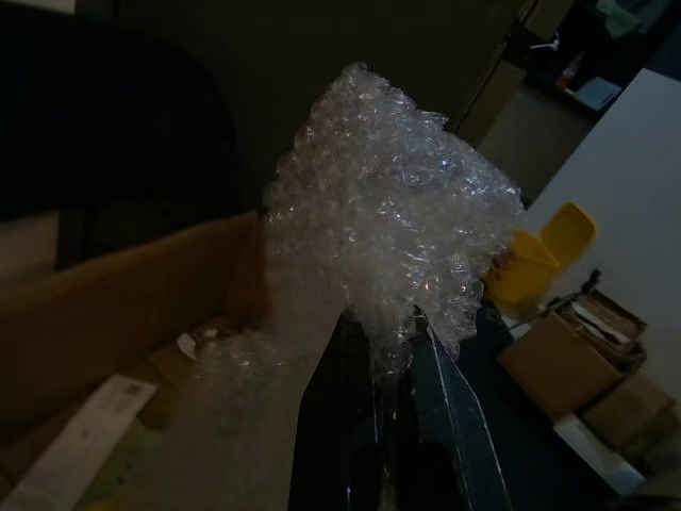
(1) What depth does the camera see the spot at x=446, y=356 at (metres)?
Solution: Somewhere near 0.081 metres.
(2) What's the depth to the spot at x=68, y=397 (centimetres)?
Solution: I'd say 42.7 centimetres.
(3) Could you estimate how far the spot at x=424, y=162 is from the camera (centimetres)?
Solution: 11.3 centimetres or so.
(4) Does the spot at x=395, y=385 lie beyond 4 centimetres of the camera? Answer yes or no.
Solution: Yes.
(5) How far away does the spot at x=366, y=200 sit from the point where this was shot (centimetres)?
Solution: About 10.5 centimetres.
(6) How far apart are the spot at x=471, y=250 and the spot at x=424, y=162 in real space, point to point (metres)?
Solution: Around 0.026 metres.
